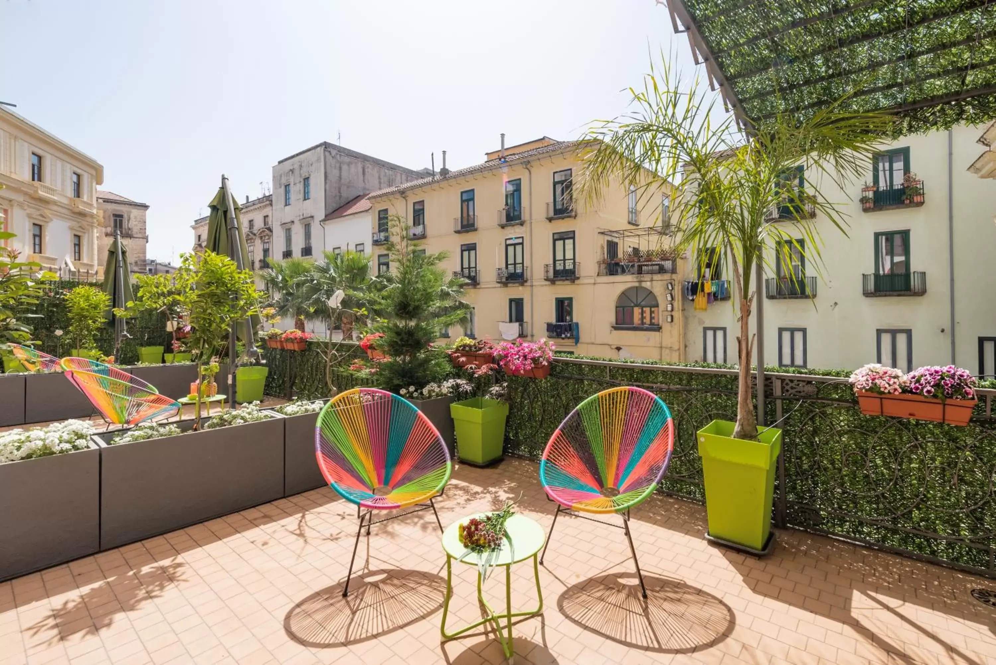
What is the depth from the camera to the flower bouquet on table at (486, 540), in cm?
214.3
